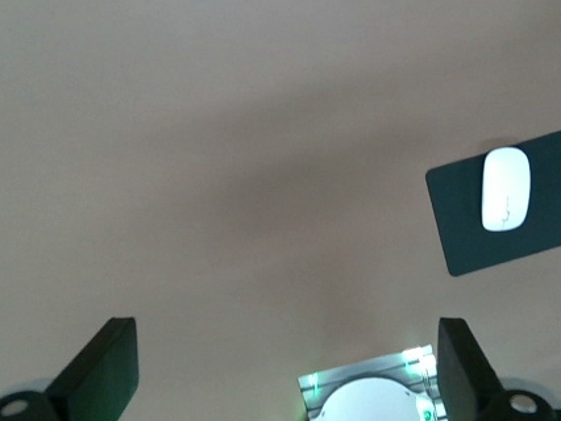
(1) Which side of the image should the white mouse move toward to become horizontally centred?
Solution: left
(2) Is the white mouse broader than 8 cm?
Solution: no
